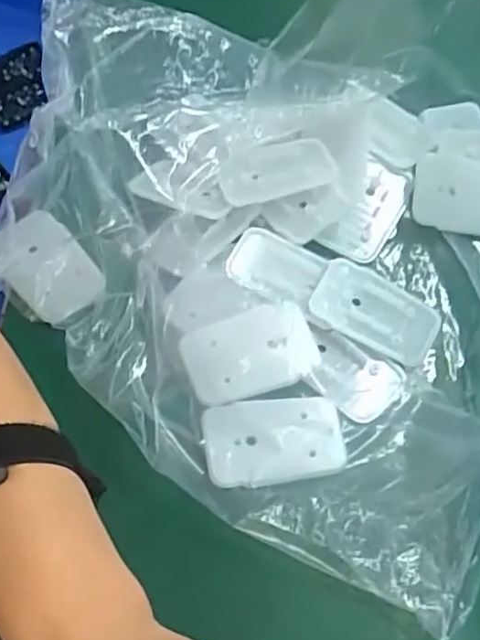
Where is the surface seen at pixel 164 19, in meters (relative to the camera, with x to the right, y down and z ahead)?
(-0.043, -0.167, 0.382)

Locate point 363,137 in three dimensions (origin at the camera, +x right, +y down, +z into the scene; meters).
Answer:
(0.073, -0.106, 0.398)

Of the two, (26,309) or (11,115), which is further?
(11,115)

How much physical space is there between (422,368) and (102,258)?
7.21 inches

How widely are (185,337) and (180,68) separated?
15.9cm

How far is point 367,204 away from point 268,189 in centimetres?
5.9

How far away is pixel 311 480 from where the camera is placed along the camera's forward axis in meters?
0.300

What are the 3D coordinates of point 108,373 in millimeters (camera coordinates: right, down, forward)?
(-67, 28, 319)

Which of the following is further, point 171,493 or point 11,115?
point 11,115

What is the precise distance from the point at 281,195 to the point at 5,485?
0.229 metres

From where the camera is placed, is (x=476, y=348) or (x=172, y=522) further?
(x=476, y=348)

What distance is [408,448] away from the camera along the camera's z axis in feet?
1.038

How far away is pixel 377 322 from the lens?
34.9 centimetres

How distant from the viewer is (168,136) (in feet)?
1.097

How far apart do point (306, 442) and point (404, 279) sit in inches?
4.73

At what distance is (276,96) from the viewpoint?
41.0 cm

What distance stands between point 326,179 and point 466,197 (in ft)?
0.272

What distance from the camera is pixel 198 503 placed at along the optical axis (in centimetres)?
28.6

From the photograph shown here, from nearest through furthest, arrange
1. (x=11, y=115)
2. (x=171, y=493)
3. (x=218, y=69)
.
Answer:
(x=171, y=493), (x=218, y=69), (x=11, y=115)

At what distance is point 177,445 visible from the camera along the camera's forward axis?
12.03 inches

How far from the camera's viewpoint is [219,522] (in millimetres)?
285

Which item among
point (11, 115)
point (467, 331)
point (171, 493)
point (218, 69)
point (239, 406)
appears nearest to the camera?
point (171, 493)

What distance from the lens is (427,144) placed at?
40.0 centimetres
